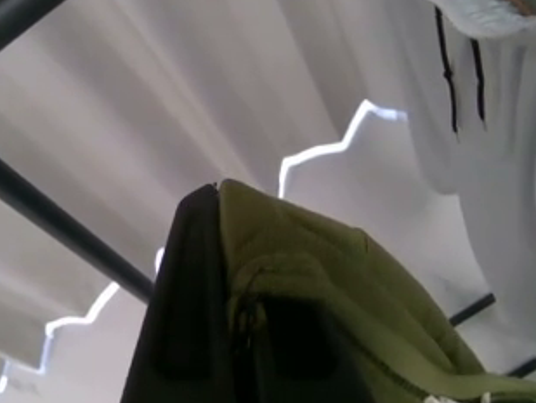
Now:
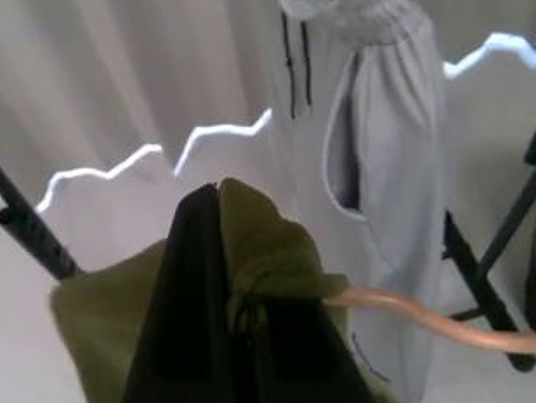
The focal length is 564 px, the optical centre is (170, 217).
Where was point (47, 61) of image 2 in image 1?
[127, 146]
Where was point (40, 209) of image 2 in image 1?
hidden
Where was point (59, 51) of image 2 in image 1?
[137, 132]
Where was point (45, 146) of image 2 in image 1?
[143, 228]
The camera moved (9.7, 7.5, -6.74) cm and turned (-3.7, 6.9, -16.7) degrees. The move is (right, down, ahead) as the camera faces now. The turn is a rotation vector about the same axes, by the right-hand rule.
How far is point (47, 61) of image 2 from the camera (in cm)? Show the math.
Match in image 1: (127, 146)
Lens distortion: small
Without the rotation = (127, 146) rotated by (3.7, -6.9, 16.7) degrees = (86, 88)
Parallax in x = 86 - 47 = 39 px
Pixels from centre = 86 - 170 = -84 px
Depth = (focal length * move right - pixels from centre * move ahead) / parallax = (564 * 9.7 - (-84) * (-6.74)) / 39 = (5470.8 - 566.16) / 39 = 4904.64 / 39 = 125.8 cm
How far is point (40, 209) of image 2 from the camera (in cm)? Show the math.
Match in image 1: hidden, so can't triangulate
Estimated depth ~ 156.8 cm
